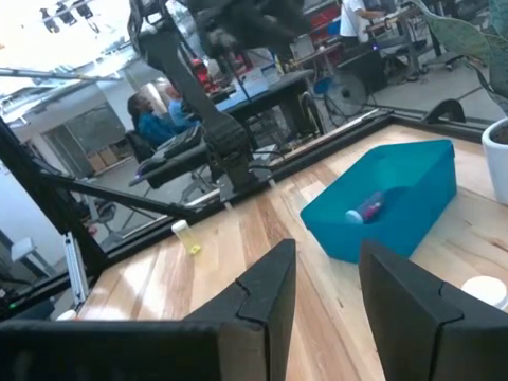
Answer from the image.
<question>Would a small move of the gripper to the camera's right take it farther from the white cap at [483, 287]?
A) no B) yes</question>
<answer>A) no</answer>
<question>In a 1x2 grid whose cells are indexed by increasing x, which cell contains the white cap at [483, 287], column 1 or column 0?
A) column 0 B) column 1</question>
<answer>B) column 1</answer>
